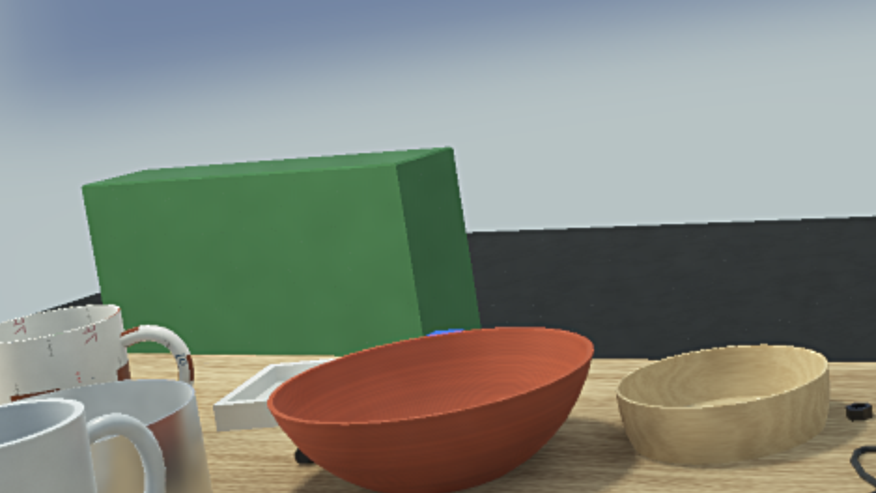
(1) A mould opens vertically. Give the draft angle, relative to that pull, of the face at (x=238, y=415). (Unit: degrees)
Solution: 0°
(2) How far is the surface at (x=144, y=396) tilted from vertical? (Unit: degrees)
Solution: 0°
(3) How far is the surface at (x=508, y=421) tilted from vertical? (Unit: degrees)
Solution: 26°
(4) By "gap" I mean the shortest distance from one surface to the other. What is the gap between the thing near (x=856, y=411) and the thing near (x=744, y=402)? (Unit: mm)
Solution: 9 mm
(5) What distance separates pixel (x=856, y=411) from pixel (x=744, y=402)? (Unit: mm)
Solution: 81 mm
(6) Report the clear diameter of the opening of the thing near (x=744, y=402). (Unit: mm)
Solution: 115 mm
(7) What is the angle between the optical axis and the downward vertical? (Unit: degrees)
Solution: 81°
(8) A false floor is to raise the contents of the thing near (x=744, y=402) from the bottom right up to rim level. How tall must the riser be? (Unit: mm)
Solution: 29 mm
